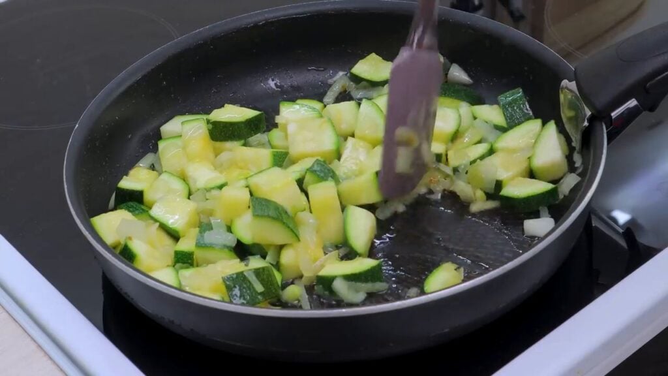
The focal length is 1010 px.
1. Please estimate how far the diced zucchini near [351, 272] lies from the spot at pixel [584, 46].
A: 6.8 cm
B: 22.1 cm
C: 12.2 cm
B: 22.1 cm
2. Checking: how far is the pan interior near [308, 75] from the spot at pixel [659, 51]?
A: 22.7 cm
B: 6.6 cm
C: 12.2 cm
A: 22.7 cm
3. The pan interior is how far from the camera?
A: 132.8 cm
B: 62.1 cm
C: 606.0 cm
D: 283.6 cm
B: 62.1 cm
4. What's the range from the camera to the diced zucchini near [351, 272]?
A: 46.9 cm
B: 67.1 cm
A: 46.9 cm
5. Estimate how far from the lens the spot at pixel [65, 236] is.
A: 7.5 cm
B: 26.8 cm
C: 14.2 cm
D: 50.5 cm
D: 50.5 cm
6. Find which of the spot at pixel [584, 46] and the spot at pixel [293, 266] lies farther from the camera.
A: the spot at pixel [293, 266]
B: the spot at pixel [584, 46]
B: the spot at pixel [584, 46]
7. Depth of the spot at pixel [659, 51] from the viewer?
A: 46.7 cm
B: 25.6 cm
A: 46.7 cm
